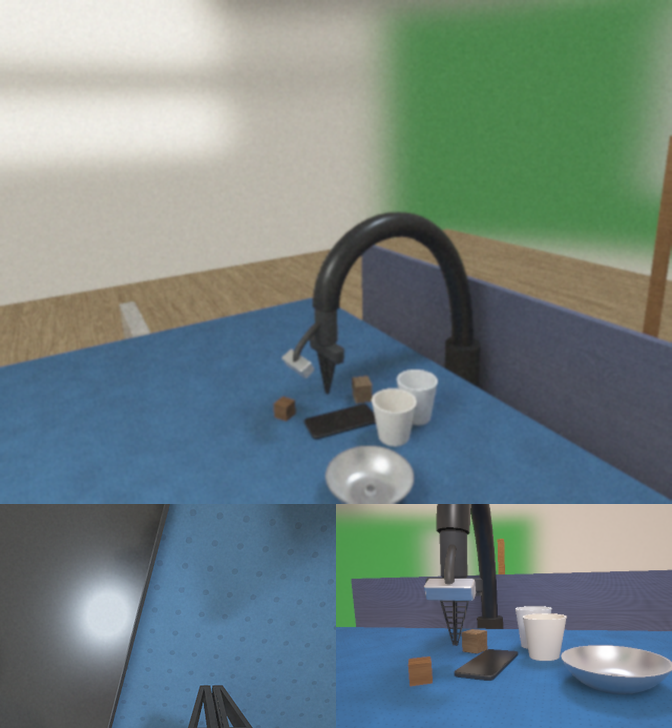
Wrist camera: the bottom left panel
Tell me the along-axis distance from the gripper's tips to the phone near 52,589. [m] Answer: 0.023
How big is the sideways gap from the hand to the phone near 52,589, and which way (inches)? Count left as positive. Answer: +2.3
